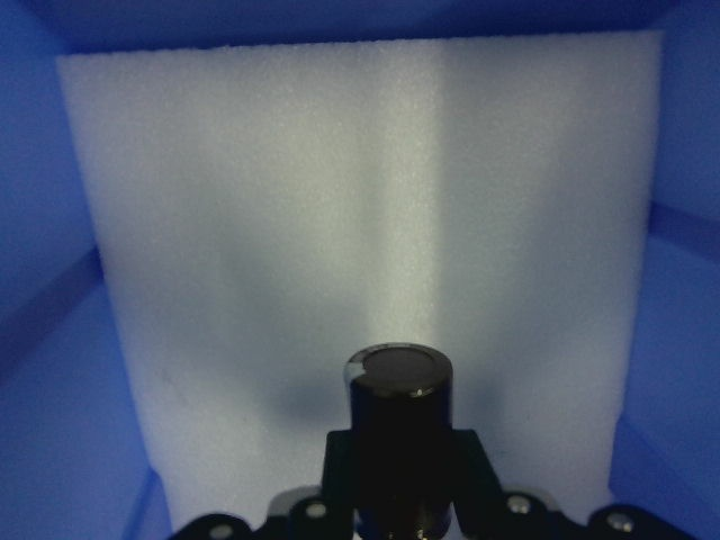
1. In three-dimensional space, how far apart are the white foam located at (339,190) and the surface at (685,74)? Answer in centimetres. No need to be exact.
roughly 12 cm
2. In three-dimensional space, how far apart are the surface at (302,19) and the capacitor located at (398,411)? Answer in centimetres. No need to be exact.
roughly 12 cm
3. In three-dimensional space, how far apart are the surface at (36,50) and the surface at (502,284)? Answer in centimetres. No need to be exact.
roughly 17 cm
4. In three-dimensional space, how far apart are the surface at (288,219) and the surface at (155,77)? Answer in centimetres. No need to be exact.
roughly 6 cm
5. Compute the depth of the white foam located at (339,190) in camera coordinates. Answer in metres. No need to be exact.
roughly 0.18 m
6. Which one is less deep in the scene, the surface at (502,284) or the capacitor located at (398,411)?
the capacitor located at (398,411)
